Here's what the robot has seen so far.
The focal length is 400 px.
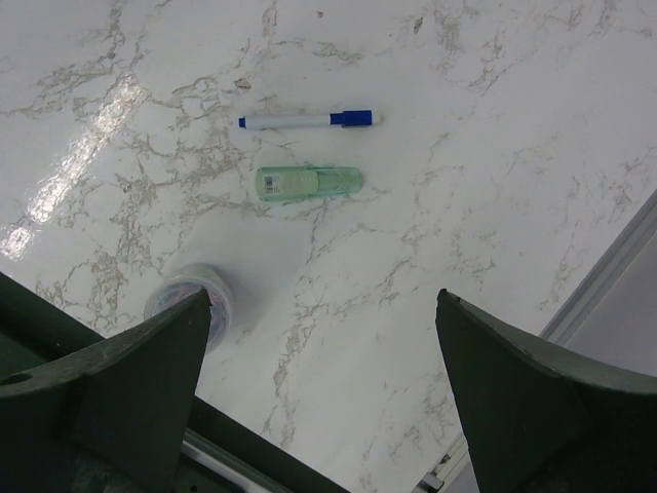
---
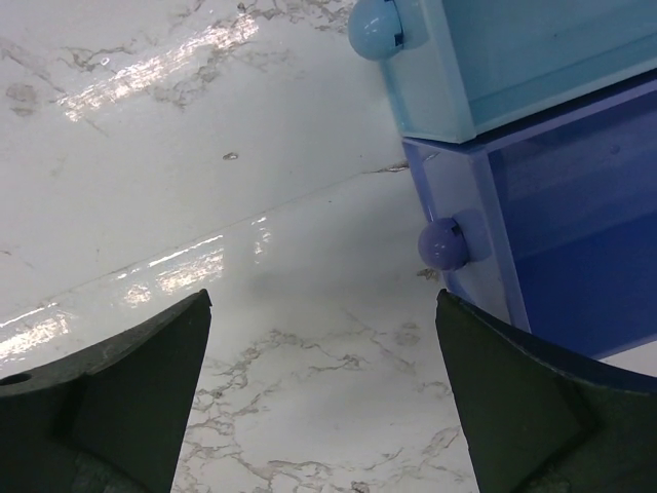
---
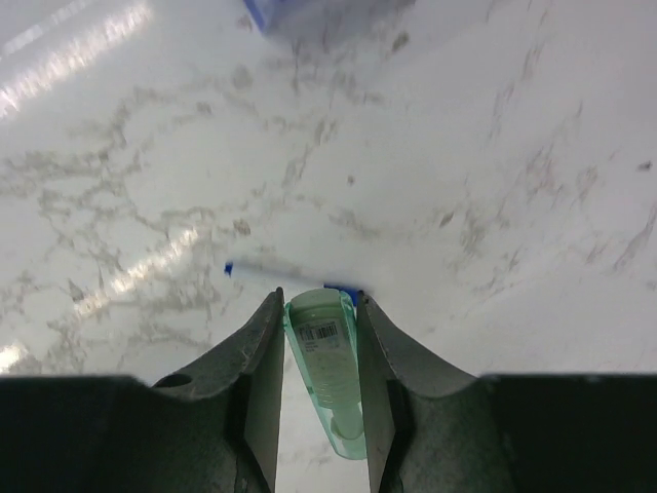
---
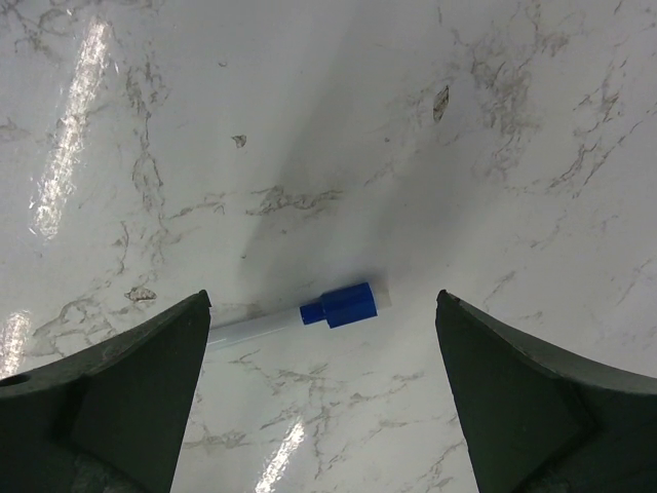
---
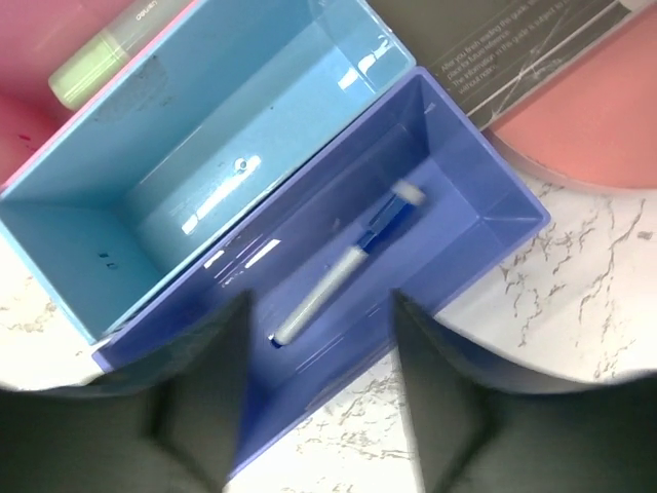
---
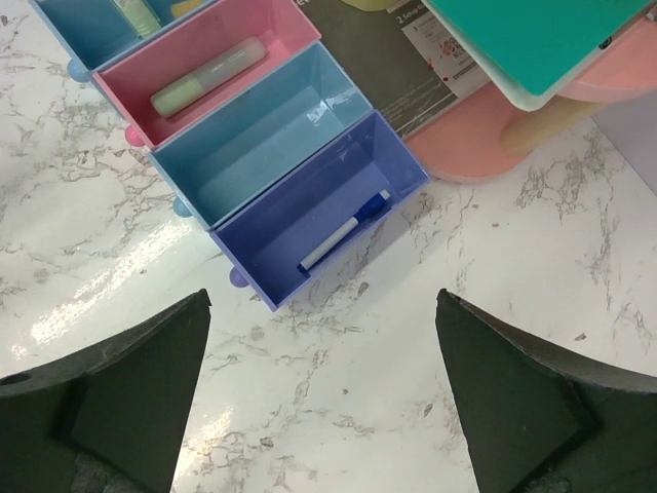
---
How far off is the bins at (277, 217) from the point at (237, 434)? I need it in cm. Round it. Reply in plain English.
That's roughly 20 cm.
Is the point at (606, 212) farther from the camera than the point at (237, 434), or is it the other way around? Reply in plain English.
Farther: the point at (606, 212)
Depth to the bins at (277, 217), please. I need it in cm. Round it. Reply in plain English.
38 cm from the camera.
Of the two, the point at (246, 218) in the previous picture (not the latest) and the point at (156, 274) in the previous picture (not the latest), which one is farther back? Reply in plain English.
The point at (156, 274) in the previous picture (not the latest) is more distant.
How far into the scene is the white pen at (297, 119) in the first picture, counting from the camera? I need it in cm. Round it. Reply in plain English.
Maybe 32 cm.
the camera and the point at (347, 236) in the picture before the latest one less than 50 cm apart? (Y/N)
Y
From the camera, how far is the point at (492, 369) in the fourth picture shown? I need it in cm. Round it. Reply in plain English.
Estimated at 10 cm.
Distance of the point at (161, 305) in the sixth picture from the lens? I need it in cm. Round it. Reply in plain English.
The point at (161, 305) in the sixth picture sits about 36 cm away.
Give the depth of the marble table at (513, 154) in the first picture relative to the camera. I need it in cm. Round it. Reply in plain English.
I'd say 36 cm.
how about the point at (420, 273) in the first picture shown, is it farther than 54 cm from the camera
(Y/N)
N
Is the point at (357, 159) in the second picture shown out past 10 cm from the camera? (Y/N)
Y
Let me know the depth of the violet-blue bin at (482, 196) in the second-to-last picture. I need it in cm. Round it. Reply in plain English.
It's roughly 18 cm from the lens.
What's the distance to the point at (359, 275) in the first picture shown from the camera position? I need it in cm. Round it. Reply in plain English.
Looks like 35 cm.
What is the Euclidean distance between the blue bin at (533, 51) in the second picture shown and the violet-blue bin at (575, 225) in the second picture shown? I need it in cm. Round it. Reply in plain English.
Roughly 8 cm.
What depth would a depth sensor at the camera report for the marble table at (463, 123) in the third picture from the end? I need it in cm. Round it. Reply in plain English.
The depth is 16 cm.
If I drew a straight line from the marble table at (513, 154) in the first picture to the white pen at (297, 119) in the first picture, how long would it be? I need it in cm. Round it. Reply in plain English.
Best guess: 20 cm.
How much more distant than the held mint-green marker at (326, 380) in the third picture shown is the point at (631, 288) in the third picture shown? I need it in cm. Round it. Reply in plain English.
Looks like 20 cm.
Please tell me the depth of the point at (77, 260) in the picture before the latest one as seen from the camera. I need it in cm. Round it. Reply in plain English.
Roughly 18 cm from the viewpoint.
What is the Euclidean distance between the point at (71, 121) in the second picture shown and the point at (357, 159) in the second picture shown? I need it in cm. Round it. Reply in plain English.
I get 12 cm.
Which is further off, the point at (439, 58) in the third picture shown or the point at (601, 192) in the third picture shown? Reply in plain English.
The point at (601, 192) in the third picture shown is further.
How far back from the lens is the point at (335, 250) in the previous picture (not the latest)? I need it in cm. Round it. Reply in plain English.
Somewhere near 22 cm.
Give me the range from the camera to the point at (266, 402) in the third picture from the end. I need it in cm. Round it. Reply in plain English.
It's 21 cm away.
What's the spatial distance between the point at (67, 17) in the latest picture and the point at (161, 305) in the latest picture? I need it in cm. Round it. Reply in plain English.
It comes to 25 cm.
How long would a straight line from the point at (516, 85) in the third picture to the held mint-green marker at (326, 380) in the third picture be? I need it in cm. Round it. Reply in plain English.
About 25 cm, straight-line.
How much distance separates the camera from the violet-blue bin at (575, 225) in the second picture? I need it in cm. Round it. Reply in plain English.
Somewhere near 18 cm.
